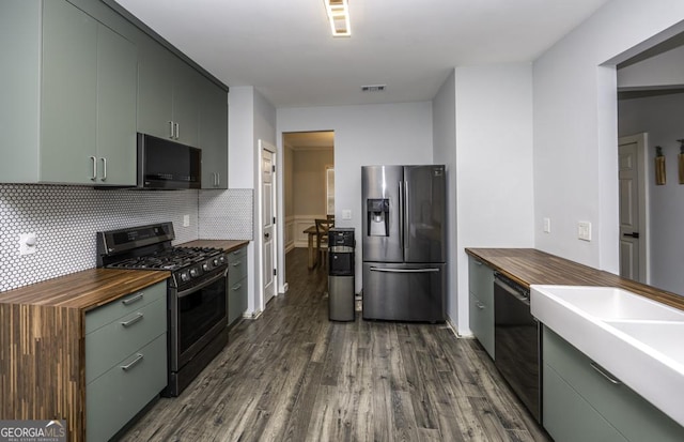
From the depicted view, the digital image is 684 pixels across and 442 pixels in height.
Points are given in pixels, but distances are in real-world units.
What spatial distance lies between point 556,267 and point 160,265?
279cm

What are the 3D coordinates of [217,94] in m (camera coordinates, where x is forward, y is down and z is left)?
(3.47, -1.34, 1.32)

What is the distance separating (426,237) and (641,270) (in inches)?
87.0

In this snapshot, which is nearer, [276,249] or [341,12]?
[341,12]

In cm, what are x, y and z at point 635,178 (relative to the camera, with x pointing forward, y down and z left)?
(339, -44, -305)

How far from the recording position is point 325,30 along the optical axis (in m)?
2.45

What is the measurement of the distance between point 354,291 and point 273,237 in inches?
56.9

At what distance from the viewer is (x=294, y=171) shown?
874 cm

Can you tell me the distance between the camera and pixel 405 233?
351cm

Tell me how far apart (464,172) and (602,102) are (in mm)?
1173

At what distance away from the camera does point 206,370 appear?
2.57m

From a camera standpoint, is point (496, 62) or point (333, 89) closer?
point (496, 62)

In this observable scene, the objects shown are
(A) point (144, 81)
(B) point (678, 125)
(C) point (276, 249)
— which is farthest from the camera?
(C) point (276, 249)

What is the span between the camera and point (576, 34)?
2.42 m

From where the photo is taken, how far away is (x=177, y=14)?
2.22 metres

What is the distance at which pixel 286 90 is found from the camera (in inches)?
149

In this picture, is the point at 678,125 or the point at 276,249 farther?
the point at 276,249

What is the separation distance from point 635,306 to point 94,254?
331 cm

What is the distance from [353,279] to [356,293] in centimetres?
68

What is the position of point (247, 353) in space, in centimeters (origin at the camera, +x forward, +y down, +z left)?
(286, 116, 83)

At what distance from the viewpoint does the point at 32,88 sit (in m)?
1.59

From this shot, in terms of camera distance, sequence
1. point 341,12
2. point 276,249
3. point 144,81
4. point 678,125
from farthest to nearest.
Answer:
point 276,249, point 678,125, point 144,81, point 341,12

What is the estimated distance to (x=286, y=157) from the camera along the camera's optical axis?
8078 millimetres
